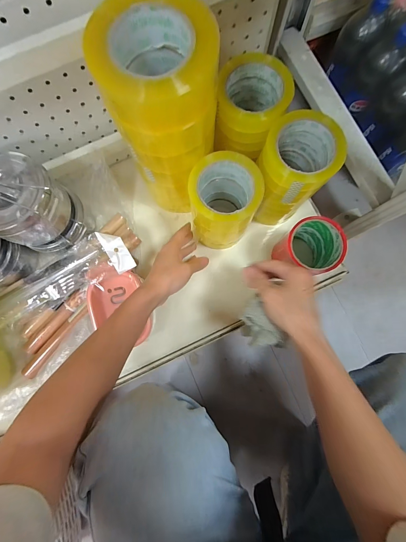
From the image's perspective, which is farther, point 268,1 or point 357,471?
point 268,1

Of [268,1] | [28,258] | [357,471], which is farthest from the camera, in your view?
[28,258]

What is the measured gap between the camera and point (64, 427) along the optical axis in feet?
0.869

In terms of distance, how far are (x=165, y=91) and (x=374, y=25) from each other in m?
0.515

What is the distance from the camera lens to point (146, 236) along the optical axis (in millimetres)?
524

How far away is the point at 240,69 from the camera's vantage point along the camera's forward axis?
1.186 ft

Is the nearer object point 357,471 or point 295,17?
point 357,471

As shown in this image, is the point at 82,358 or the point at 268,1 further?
the point at 268,1

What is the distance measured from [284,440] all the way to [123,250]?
0.523m

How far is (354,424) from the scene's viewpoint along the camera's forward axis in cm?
27.3

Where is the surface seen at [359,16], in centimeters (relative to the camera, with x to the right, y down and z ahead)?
(30.2, -49.0, 49.4)

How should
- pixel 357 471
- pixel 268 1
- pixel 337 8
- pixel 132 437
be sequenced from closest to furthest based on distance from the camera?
pixel 132 437, pixel 357 471, pixel 268 1, pixel 337 8

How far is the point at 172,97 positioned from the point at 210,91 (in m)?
0.041

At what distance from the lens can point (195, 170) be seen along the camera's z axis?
346 millimetres

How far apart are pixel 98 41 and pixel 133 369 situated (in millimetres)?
468

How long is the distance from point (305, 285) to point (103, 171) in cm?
38.2

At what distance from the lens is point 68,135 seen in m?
0.423

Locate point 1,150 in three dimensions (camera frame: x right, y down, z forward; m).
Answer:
(-0.310, -0.185, 0.395)

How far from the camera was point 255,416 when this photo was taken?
61.3 cm

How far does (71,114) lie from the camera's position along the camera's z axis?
15.39 inches

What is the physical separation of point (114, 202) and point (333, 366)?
0.450 meters

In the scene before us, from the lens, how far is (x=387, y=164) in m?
0.564

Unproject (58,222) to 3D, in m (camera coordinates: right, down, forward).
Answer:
(-0.246, -0.082, 0.436)
